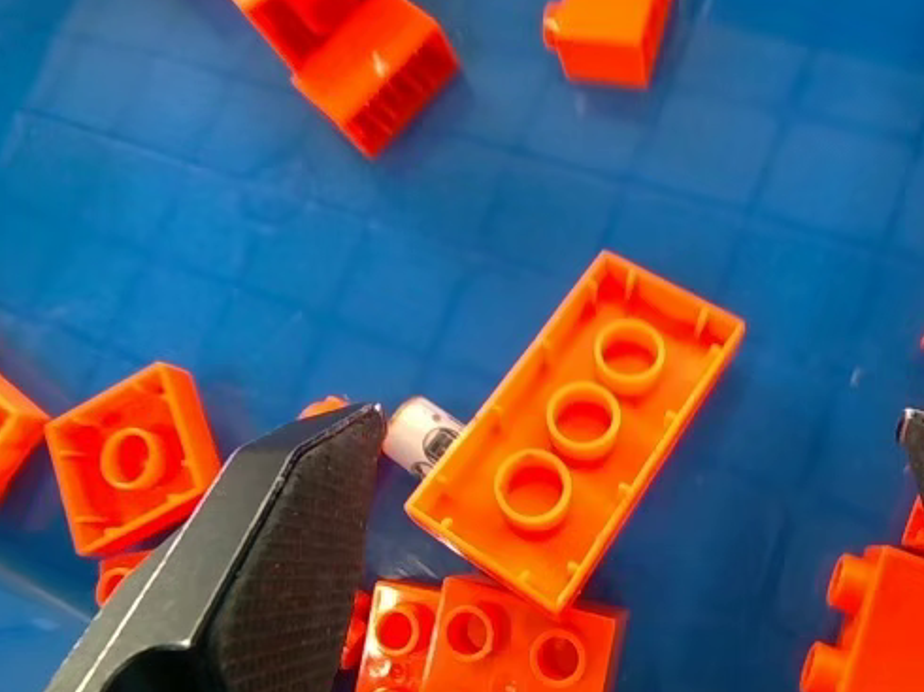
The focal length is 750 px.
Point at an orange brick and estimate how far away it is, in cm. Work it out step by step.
Pixel: (577, 428)
Edges: (480, 566), (666, 281)
Size in pixels = sqrt((666 - 480)^2 + (566 - 281)^2) = 340 px
True size: about 6.0 cm
Distance = focal length * true size / size in pixels = 750 * 6.0 / 340 = 13.2 cm
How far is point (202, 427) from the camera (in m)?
0.16
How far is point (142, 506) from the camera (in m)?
0.15
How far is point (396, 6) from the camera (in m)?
0.17
